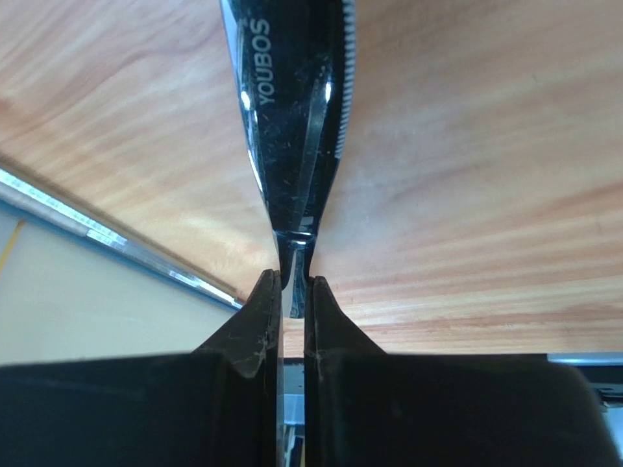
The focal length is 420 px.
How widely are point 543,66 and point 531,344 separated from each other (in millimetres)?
193

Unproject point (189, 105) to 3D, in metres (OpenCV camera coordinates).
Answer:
(-0.028, -0.030, 0.097)

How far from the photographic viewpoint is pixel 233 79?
0.289 feet

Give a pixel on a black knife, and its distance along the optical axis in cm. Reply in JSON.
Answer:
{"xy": [293, 98], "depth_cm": 8.0}

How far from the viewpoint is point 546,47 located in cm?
7.4

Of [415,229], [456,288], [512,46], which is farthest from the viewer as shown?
[456,288]

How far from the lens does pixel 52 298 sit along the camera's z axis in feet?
0.505

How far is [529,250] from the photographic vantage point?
14.0cm

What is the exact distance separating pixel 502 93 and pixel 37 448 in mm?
91

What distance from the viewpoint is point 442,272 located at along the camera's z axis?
0.531 feet

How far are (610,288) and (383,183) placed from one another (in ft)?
0.350

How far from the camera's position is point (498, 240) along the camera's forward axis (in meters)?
0.136

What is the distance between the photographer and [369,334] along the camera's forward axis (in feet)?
0.821

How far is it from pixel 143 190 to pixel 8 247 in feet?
0.193

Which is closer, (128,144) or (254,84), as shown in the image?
(254,84)

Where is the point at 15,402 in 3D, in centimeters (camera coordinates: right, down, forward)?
(-2.3, 1.3, 3.1)

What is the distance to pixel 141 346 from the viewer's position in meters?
0.182

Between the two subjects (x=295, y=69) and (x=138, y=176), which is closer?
(x=295, y=69)
